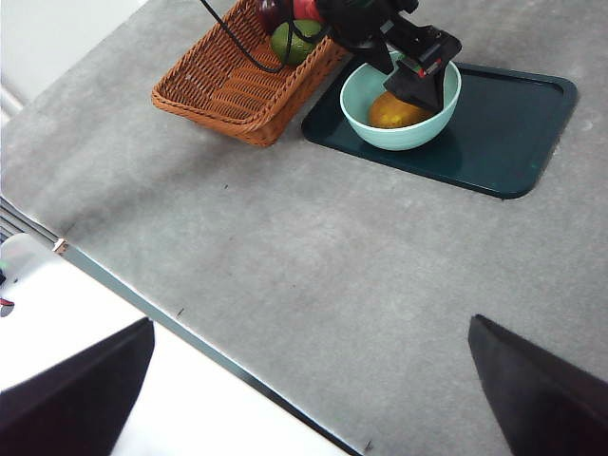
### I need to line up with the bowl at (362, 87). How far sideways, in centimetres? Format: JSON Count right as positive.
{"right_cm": 5.5}

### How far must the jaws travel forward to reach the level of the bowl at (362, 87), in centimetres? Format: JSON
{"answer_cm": 38.3}

